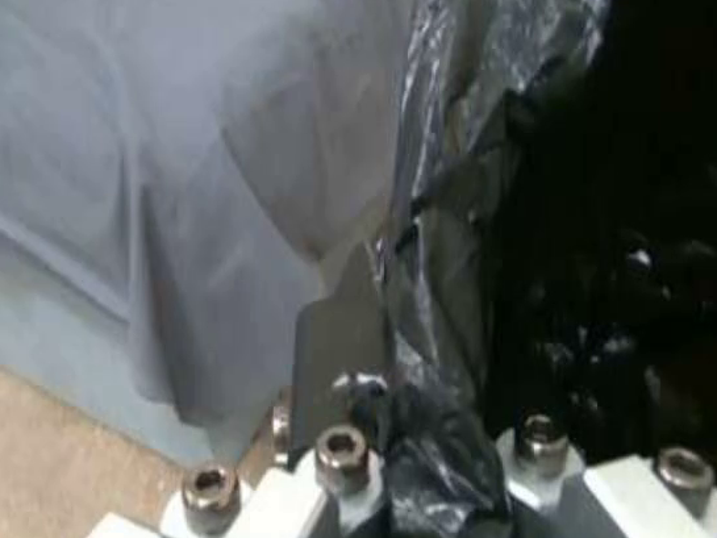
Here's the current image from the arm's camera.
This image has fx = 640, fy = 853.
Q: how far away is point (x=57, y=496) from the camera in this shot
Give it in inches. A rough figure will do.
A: Around 24 in.
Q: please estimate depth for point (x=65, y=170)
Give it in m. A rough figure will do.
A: 0.43 m or so.
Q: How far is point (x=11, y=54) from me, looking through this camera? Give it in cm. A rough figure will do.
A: It's 48 cm away.
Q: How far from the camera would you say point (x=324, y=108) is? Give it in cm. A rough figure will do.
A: About 52 cm from the camera.
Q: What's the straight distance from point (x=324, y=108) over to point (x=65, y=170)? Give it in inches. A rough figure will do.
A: Around 8 in.
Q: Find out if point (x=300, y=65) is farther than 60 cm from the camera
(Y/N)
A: N
